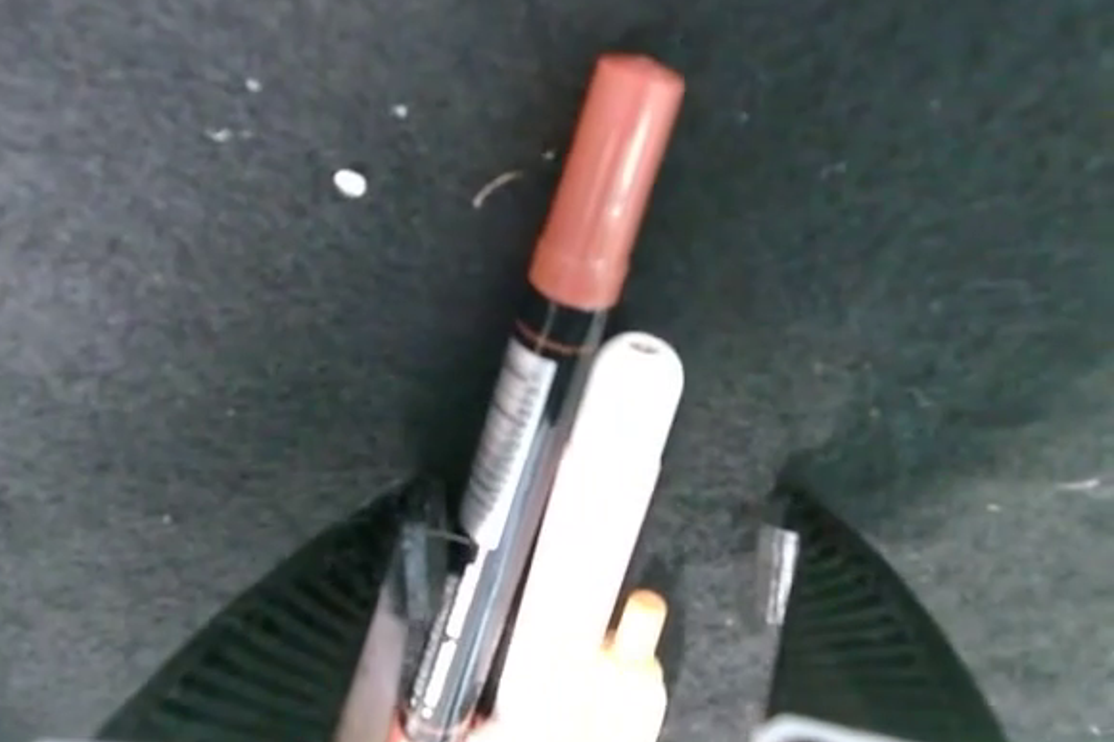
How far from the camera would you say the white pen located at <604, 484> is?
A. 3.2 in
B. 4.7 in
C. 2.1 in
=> B.
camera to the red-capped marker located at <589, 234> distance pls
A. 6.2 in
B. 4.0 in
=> B.
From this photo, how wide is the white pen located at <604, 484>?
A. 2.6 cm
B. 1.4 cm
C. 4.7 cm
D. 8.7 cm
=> B.
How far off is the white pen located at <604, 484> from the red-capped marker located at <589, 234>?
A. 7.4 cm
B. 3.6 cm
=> B.
